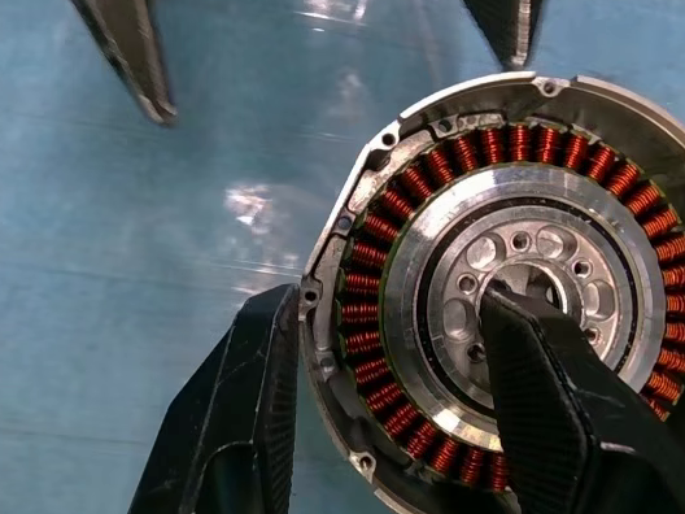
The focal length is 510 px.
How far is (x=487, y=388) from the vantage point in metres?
0.10

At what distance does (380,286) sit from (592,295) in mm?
42

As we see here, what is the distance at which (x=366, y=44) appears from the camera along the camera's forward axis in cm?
15.3

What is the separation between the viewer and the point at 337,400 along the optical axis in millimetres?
102

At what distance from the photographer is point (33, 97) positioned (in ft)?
0.41

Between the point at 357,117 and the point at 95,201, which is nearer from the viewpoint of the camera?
the point at 95,201

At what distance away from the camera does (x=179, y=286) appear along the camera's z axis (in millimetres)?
126

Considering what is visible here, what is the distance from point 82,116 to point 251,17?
5.5cm

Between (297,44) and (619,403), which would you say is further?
(297,44)

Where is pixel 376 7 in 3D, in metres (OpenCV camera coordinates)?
(0.011, -0.077, 0.156)

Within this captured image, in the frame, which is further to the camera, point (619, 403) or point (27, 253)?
point (27, 253)

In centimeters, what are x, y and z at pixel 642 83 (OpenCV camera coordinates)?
(9.9, -5.7, 16.9)

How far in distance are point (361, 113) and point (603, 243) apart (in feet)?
0.25

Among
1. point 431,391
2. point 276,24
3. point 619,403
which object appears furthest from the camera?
point 276,24

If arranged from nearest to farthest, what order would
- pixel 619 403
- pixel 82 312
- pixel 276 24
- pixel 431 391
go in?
1. pixel 619 403
2. pixel 431 391
3. pixel 82 312
4. pixel 276 24

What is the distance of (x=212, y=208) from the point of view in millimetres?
132

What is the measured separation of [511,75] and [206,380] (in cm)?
7.7

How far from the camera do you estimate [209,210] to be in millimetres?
131

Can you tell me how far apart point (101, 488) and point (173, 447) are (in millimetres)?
71

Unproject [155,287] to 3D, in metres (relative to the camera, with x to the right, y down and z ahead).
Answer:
(-0.046, 0.007, 0.124)

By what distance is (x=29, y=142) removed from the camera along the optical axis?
0.12 meters

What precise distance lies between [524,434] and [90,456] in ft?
0.31

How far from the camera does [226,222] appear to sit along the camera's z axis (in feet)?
0.43
